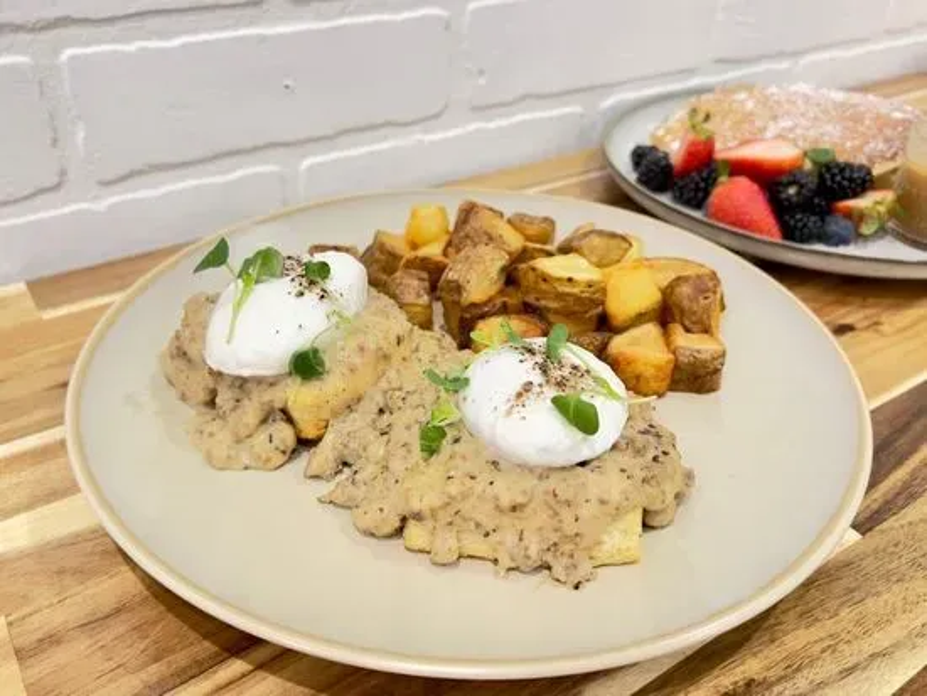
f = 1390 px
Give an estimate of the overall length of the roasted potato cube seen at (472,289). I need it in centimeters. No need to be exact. 4 centimeters.
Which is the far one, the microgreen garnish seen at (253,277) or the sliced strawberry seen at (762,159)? The sliced strawberry.
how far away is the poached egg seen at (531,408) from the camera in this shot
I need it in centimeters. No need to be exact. 45 centimeters.
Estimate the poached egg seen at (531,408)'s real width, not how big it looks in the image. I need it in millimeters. 55 millimeters.
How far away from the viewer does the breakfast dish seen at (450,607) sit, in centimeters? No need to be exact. 43 centimeters.
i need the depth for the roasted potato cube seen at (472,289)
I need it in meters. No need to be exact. 0.54 meters.
